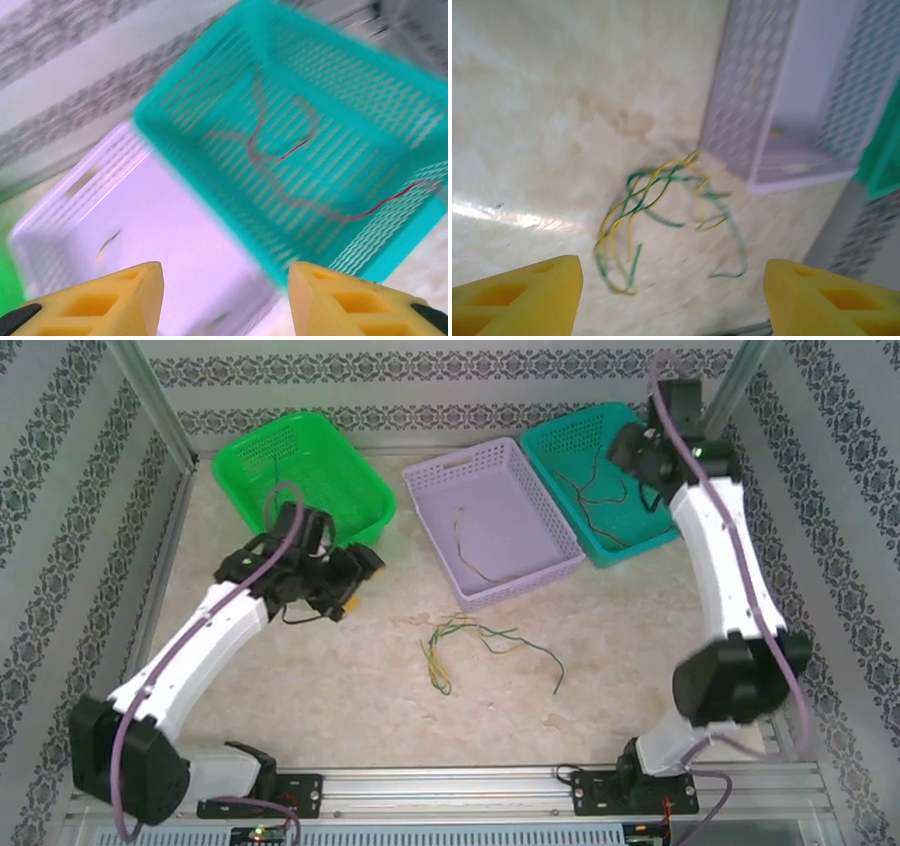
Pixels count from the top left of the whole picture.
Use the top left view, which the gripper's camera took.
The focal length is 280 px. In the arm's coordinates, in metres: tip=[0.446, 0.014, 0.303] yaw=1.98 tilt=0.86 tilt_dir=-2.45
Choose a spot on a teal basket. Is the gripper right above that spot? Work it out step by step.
Teal basket: at (203, 84)
Going straight down, the gripper lands at: (294, 274)
Gap right in the picture ≈ -0.108 m
Gap up in the picture ≈ 0.277 m
Picture right, in the arm's axes = (cos(yaw), sin(yaw)) = (cos(1.98), sin(1.98)) = (-0.398, 0.917)
Picture up, in the arm's axes = (-sin(yaw), cos(yaw)) = (-0.917, -0.398)
Move = gap right × picture right + gap up × picture up = -0.108 × (-0.398, 0.917) + 0.277 × (-0.917, -0.398) = (-0.211, -0.209) m
Target = tip + move = (0.446, 0.014) + (-0.211, -0.209) = (0.235, -0.195) m
Distance to move = √((-0.211)² + (-0.209)²) = 0.297 m
Lined up (within 0.02 m)? 0.297 ≥ 0.02, so no
